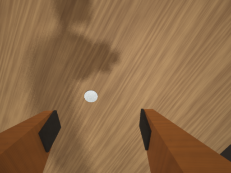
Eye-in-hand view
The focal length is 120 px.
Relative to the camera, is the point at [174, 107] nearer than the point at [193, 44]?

no

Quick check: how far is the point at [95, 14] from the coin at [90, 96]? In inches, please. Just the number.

5.2

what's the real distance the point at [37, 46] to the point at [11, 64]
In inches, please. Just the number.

2.0

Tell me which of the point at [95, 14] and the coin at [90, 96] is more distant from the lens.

coin at [90, 96]

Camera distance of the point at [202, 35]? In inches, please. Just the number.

8.0

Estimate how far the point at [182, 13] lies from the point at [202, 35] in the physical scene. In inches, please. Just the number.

2.0

